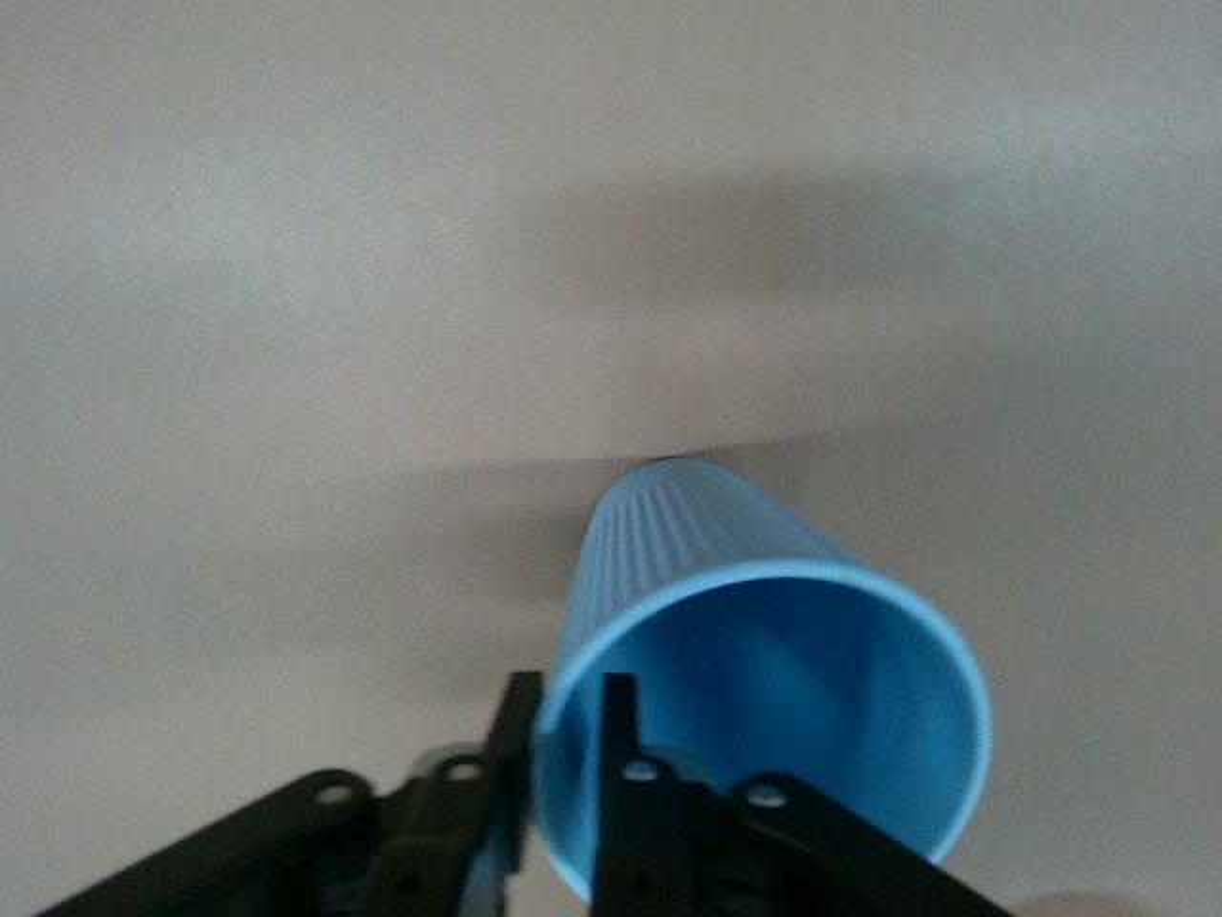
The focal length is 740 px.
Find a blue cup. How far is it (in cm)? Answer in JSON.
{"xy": [778, 658], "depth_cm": 20.1}
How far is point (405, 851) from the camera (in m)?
0.091
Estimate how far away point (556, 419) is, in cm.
21.9
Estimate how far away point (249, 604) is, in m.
0.234
